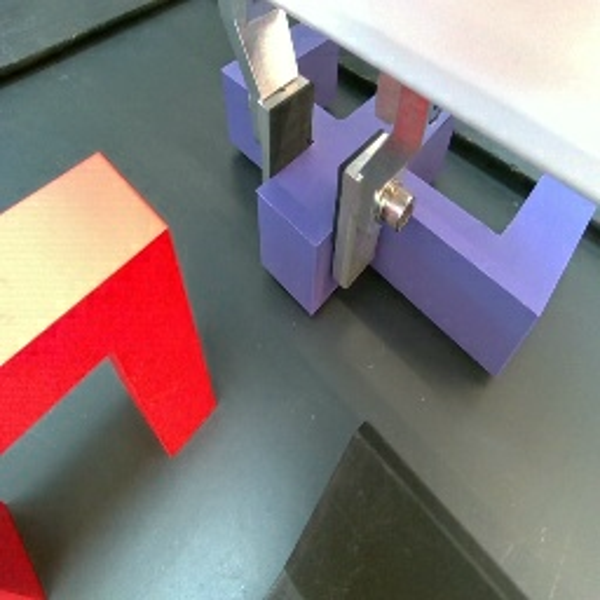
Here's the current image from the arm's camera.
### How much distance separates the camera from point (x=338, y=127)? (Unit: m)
0.171 m or so.

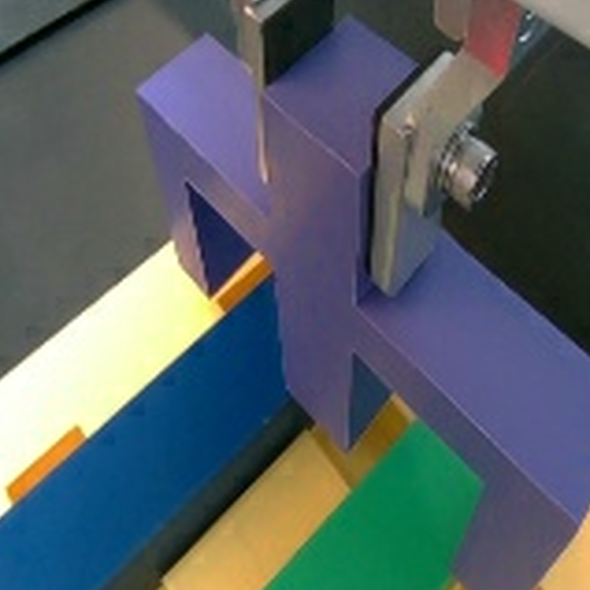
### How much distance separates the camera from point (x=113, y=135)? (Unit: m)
0.387 m or so.

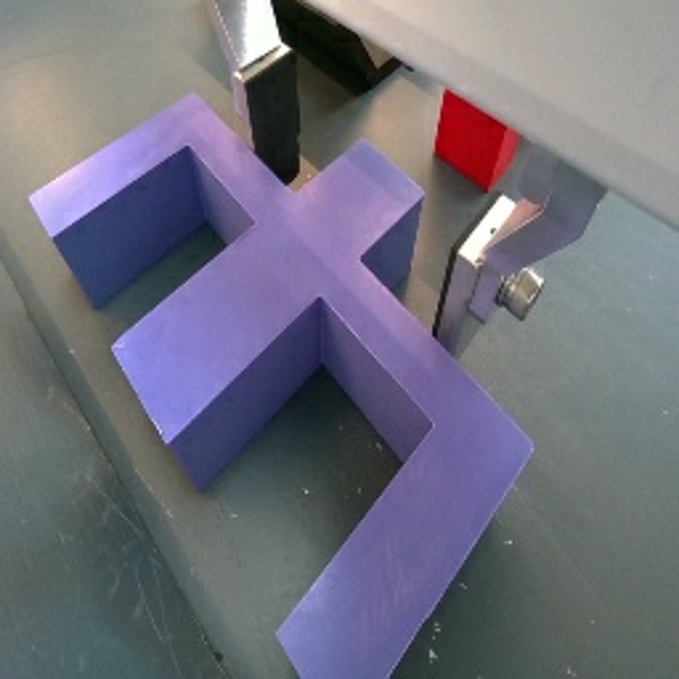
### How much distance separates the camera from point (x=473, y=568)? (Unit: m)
0.119 m or so.

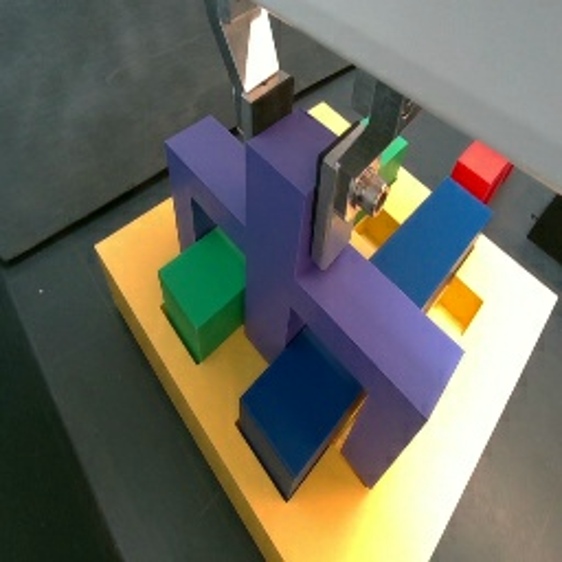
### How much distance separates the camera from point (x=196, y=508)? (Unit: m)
0.208 m or so.

